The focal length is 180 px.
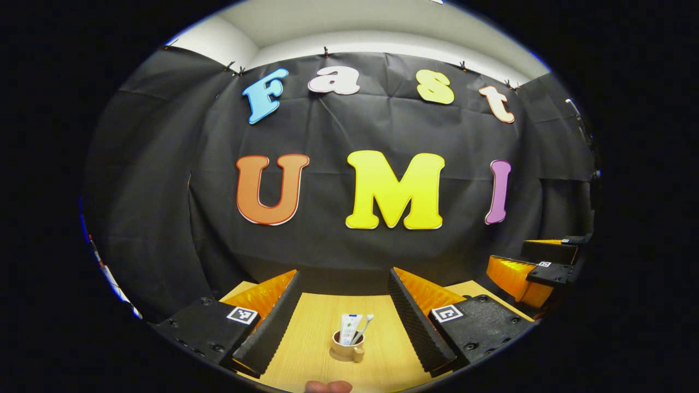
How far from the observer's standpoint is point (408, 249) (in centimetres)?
54.0

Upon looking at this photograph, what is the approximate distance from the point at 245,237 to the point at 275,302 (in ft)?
1.907

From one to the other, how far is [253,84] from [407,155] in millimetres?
865

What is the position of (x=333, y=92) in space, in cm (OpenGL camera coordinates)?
(-6.6, 50.6, -59.9)

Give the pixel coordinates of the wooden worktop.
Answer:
(306, 339)

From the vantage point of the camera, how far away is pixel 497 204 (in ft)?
1.649

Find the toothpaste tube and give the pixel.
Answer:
[348, 328]

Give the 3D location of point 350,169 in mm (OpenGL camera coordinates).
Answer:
(6, 111, -573)

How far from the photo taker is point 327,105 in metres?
0.599

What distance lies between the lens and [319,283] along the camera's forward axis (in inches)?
21.51

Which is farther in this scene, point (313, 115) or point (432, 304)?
point (313, 115)

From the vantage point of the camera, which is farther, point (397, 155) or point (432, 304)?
point (397, 155)

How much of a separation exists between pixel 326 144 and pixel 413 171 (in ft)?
1.060

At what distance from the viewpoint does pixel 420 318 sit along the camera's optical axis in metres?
0.066

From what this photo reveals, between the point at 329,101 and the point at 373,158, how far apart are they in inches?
13.20

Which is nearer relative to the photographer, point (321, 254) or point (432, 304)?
point (432, 304)

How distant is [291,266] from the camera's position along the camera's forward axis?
0.542m

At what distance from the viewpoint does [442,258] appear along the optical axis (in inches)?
21.04

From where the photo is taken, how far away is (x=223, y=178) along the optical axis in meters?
0.555
